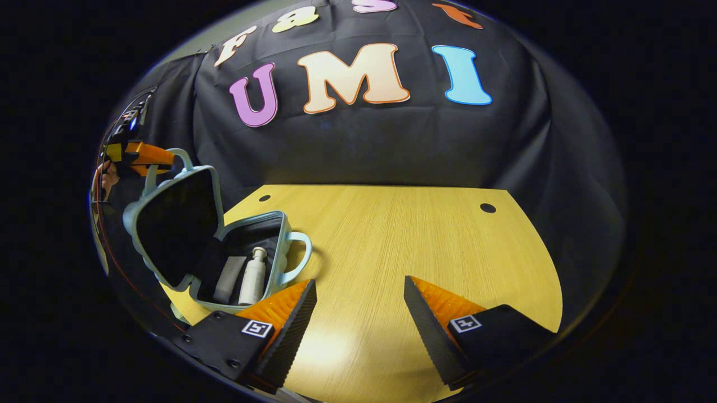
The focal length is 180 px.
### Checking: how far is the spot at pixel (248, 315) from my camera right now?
Approximately 0.075 m.

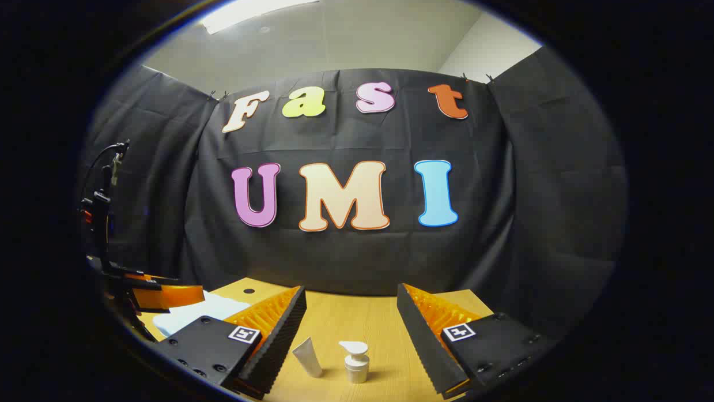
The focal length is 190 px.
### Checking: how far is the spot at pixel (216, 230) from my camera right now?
Approximately 0.756 m.

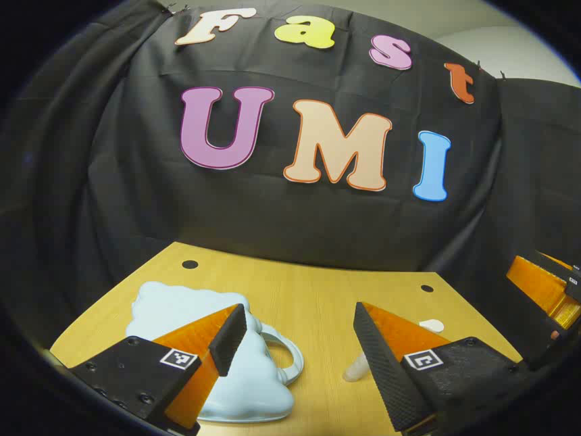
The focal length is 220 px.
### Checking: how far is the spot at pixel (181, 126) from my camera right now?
Approximately 0.598 m.

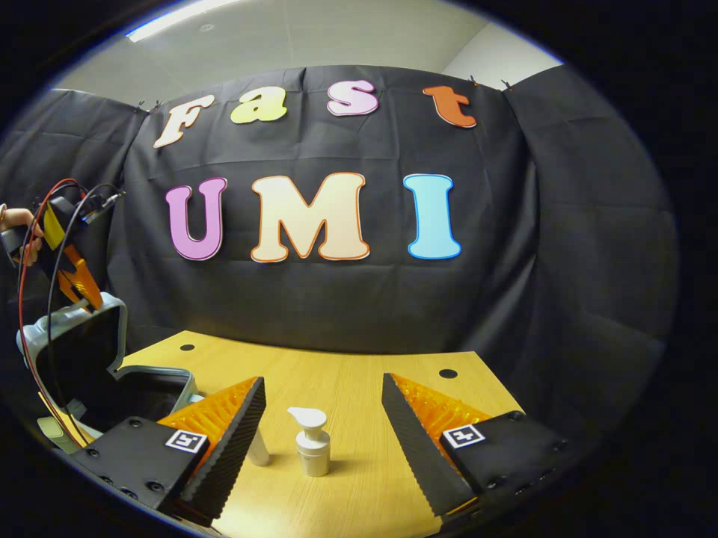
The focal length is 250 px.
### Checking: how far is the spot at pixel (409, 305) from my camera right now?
Approximately 0.725 m.

